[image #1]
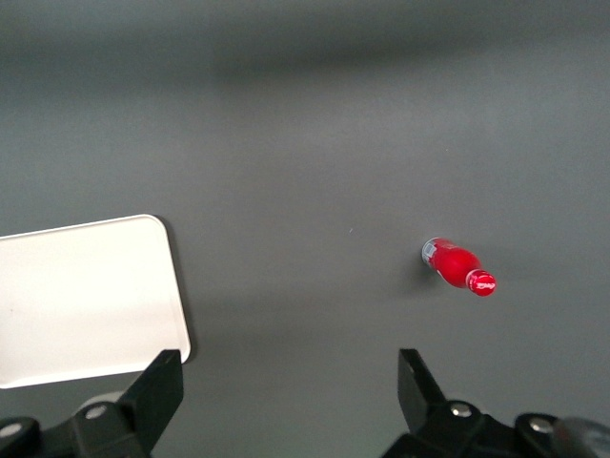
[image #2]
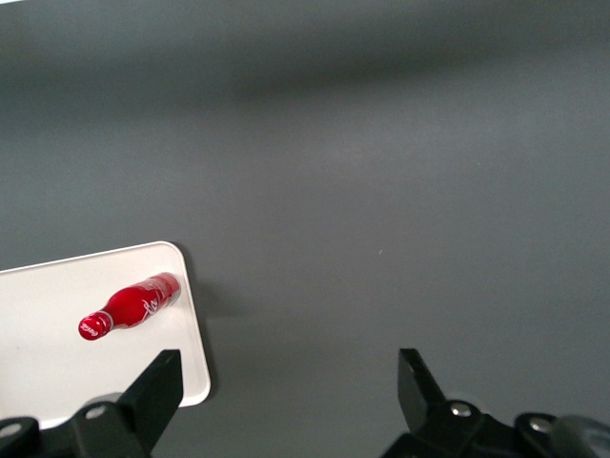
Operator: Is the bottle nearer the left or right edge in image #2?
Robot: left
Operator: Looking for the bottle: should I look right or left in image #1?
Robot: right
